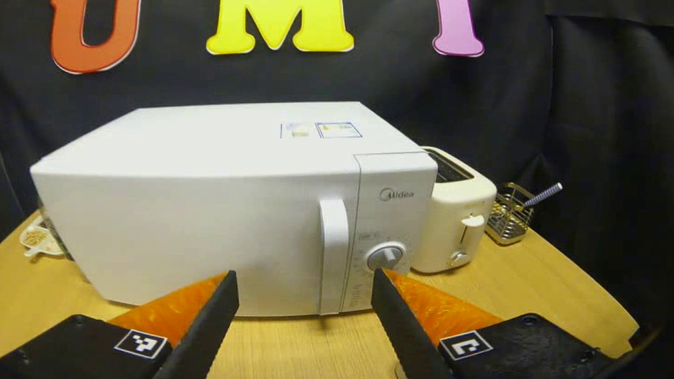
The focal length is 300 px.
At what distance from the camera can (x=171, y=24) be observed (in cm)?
45.4

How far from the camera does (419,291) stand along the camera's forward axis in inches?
4.94

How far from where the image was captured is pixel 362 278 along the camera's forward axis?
296 mm

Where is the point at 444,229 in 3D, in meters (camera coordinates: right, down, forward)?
(0.141, 0.062, 0.362)

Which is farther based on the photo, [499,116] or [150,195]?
[499,116]

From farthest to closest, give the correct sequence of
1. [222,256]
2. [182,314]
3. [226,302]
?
[222,256] > [226,302] > [182,314]

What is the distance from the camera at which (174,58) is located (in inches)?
19.41

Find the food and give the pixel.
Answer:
[38,239]

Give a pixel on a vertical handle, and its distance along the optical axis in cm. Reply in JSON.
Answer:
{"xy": [332, 254], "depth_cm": 23.0}

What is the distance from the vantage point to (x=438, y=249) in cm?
38.3

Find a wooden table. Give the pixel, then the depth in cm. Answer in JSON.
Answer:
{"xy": [298, 365], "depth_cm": 27.0}

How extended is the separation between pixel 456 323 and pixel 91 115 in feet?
2.45

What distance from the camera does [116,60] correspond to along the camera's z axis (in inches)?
17.45

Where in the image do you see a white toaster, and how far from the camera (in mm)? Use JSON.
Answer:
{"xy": [457, 219], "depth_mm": 355}

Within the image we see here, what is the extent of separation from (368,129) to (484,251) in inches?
13.46

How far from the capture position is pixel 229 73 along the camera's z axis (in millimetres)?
546

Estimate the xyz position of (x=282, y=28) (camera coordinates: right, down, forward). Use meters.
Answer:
(-0.116, -0.395, 0.535)

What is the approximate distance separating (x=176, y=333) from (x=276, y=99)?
0.59 meters

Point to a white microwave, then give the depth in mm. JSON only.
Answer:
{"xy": [225, 209], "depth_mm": 215}

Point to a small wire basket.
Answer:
(510, 219)

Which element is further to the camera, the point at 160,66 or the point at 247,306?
the point at 160,66

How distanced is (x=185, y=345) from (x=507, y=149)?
91.7 cm

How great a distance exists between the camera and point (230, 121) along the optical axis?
32.7cm
